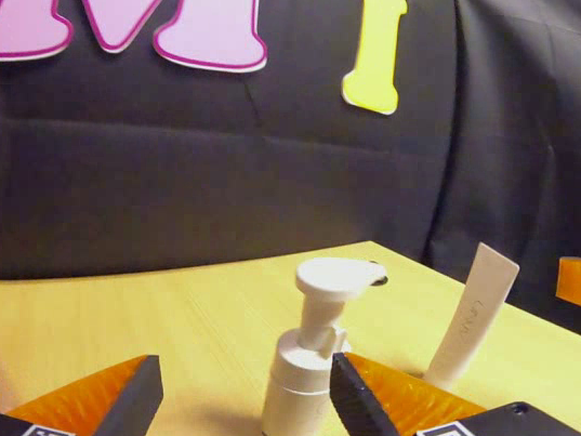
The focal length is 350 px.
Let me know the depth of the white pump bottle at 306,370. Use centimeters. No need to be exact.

The white pump bottle at 306,370 sits about 18 centimeters away.

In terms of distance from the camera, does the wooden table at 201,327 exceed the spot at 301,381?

yes

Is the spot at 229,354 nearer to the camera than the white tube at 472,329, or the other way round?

The white tube at 472,329 is the nearer one.

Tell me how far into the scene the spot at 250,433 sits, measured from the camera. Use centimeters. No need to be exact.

The spot at 250,433 sits about 25 centimeters away.

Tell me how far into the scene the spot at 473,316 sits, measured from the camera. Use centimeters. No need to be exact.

About 26 centimeters.

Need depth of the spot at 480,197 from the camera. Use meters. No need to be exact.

0.79 meters from the camera.

